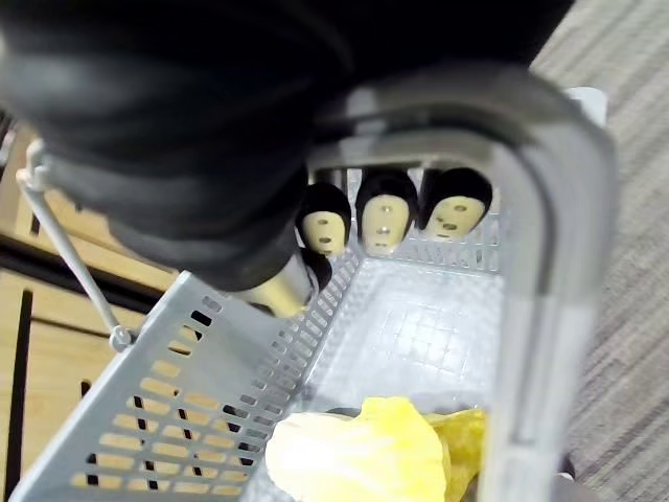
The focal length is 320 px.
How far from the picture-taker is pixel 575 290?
51mm

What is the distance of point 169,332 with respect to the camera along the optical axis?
23.1cm

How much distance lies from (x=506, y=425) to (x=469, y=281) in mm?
287

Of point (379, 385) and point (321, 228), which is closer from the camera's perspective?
point (321, 228)

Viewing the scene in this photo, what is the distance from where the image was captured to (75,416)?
0.201m

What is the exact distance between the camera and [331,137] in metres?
0.063

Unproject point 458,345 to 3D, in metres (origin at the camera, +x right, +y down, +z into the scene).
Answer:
(0.127, 0.079, 0.302)

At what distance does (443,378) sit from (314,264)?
234 millimetres

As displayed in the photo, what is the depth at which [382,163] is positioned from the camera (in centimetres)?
6.9

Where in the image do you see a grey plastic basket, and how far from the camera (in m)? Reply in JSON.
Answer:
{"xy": [189, 346], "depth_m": 0.242}

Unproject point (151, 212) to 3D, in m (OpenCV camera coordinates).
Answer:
(-0.031, -0.009, 0.057)

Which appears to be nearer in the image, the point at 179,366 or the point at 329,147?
the point at 329,147

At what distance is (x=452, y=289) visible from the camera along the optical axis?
13.10 inches

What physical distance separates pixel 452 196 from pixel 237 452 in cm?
30.8

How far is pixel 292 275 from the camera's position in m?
0.092

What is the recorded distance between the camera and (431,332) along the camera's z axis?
322 millimetres

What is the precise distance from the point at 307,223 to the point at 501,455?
77 mm

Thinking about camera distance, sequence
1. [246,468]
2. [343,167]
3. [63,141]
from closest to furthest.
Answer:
[63,141], [343,167], [246,468]
